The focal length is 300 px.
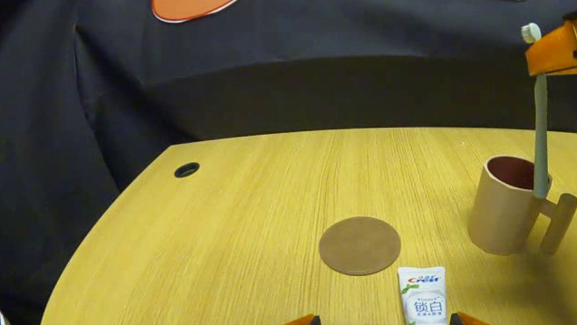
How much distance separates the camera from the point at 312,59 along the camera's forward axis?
0.516 m

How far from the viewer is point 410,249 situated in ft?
0.887

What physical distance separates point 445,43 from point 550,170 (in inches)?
12.80

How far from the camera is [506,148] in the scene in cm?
41.6

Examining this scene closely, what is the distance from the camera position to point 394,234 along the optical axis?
0.961ft

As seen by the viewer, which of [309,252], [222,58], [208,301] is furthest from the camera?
[222,58]

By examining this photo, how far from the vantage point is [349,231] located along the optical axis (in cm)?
31.5

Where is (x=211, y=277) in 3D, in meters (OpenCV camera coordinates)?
(-0.094, 0.135, 0.291)

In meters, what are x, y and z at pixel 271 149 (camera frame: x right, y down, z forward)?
(-0.033, -0.027, 0.549)

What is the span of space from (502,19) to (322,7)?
340 mm

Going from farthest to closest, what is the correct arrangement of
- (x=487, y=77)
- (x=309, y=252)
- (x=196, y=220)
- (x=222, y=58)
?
(x=222, y=58)
(x=487, y=77)
(x=196, y=220)
(x=309, y=252)

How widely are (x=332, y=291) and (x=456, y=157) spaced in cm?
33.1

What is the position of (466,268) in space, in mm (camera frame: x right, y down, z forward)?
(171, 118, 226)

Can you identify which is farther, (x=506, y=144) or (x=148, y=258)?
(x=506, y=144)

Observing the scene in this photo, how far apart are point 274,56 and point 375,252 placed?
439 millimetres

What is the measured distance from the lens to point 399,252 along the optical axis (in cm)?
26.9

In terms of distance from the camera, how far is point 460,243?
0.257 m

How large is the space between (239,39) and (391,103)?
13.24 inches

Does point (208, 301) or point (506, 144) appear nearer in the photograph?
point (208, 301)

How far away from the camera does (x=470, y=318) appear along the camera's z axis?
100 millimetres

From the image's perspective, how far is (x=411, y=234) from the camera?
288 mm

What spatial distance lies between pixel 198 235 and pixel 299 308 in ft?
0.603

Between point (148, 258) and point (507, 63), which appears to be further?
point (507, 63)
